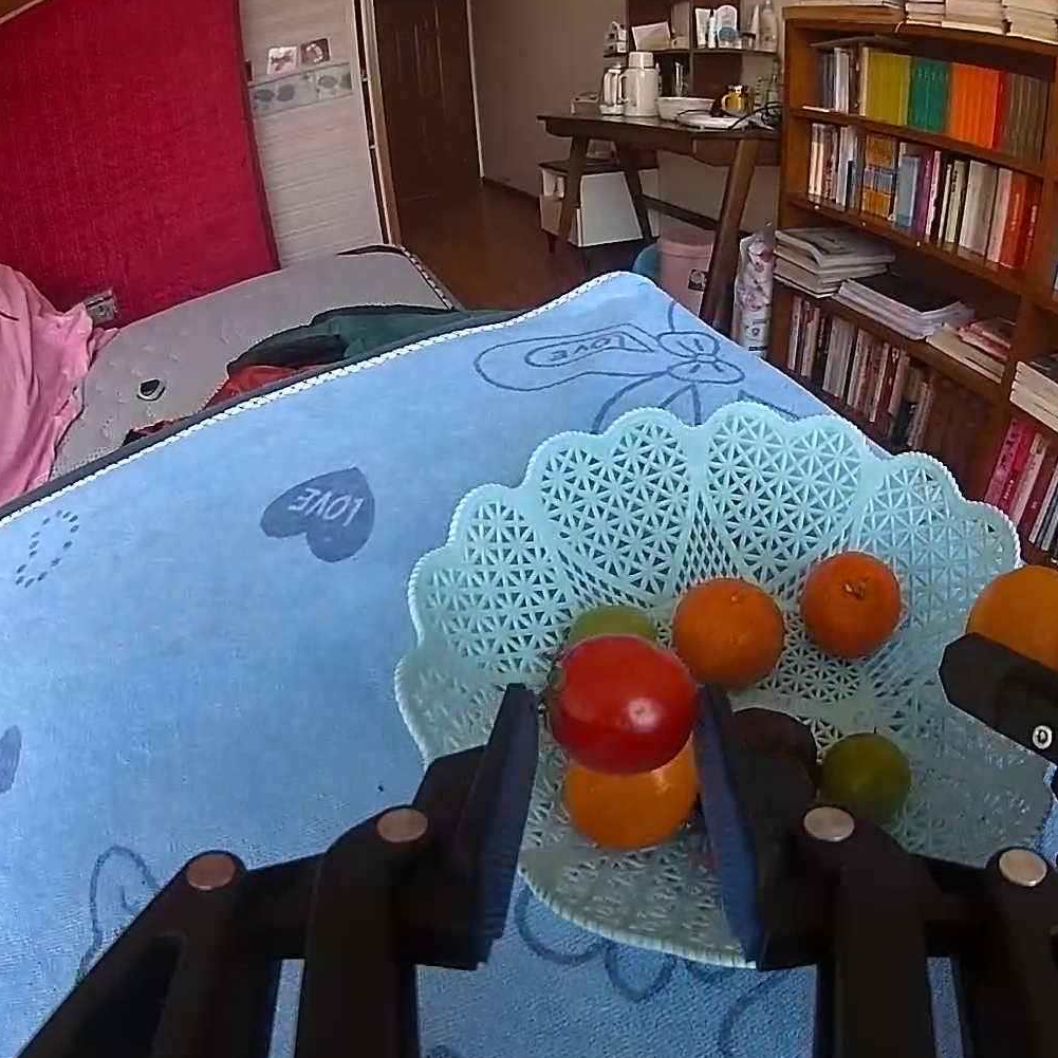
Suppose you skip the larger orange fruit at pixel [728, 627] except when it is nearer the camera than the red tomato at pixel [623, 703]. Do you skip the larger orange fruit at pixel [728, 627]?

Yes

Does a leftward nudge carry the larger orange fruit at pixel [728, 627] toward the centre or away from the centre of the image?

Toward the centre

